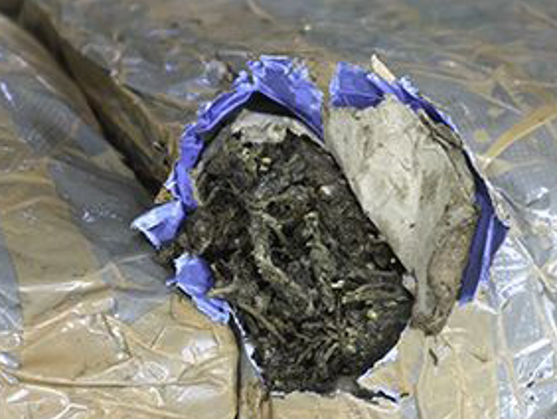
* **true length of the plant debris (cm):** 7
